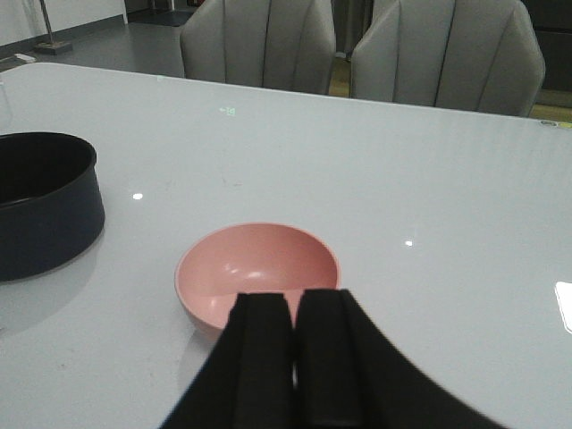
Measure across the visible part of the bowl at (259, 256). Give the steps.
Real span ≈ 13.2 cm
Edges: (176, 290), (335, 258)
Span in pixels = √((335 − 176)² + (290 − 258)²) = 162 px
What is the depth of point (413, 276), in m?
0.437
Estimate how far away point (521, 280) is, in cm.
43.7
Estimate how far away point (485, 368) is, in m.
0.350
